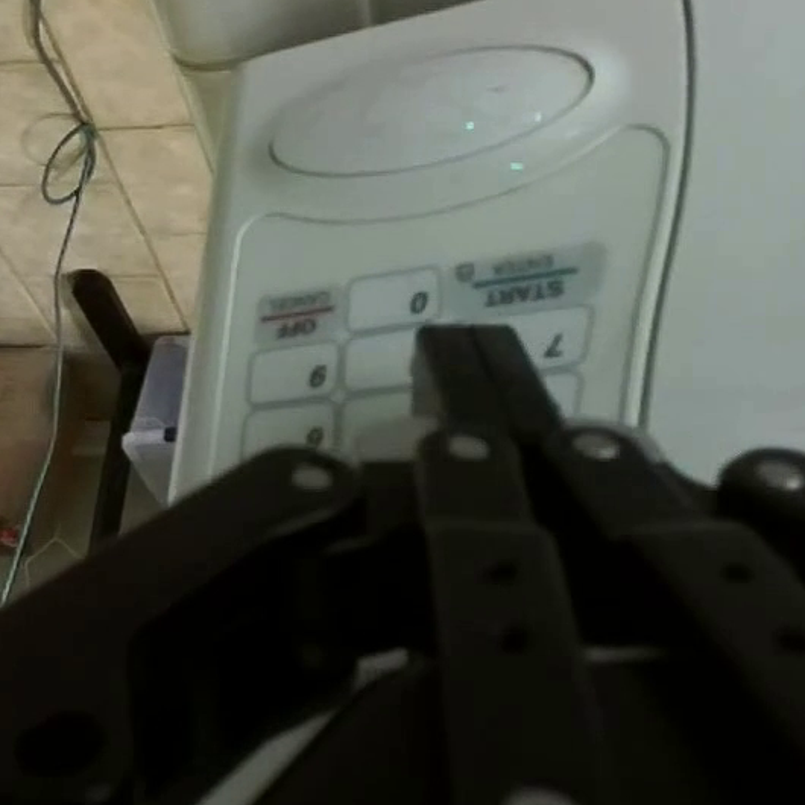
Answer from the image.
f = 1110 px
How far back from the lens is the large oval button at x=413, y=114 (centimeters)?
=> 21.5 centimeters
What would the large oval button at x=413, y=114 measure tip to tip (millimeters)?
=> 63 millimeters
